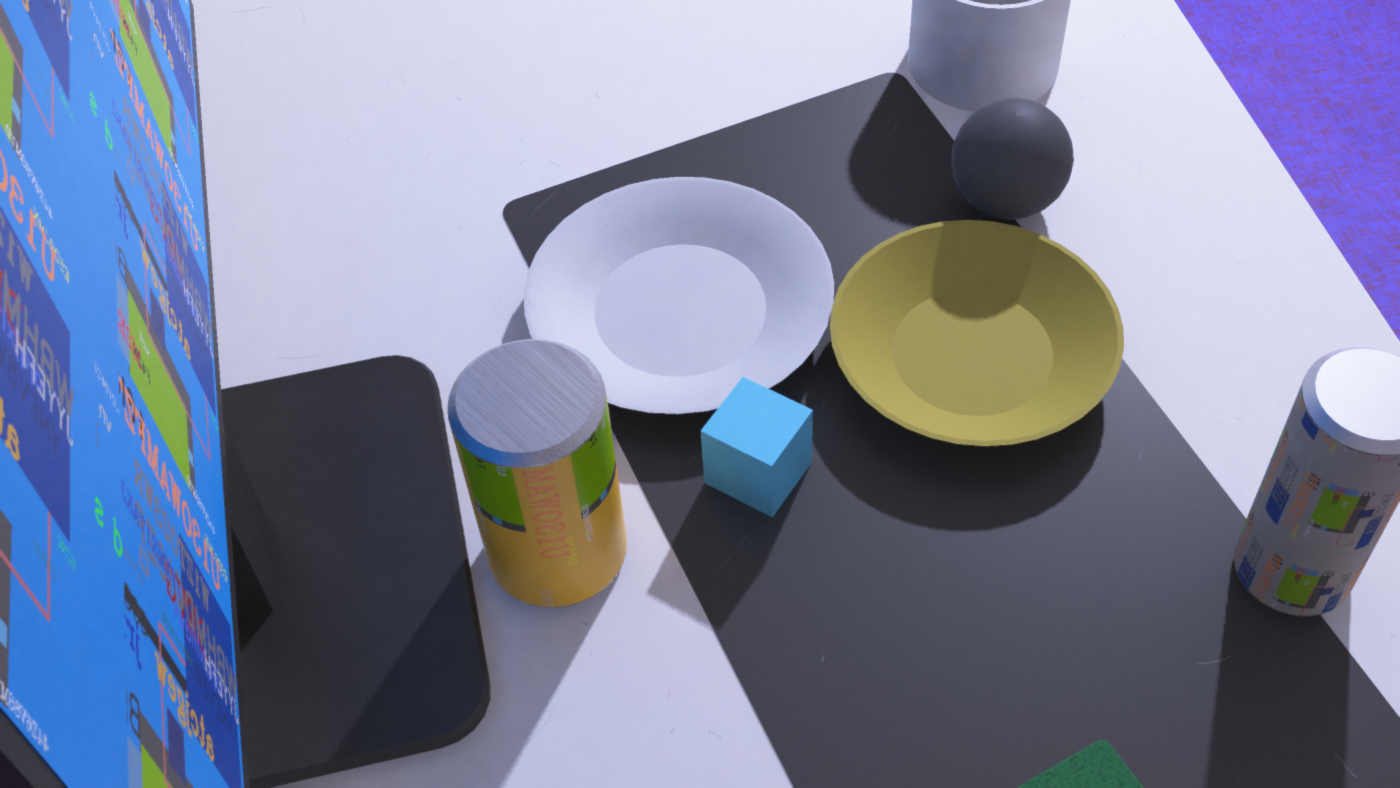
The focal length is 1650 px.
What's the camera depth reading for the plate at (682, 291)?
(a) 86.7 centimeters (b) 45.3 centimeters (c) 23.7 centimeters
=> (a)
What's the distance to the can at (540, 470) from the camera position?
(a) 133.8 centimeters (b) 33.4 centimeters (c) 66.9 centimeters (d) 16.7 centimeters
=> (c)
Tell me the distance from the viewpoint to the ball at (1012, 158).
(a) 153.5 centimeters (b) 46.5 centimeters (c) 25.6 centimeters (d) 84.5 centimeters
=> (d)
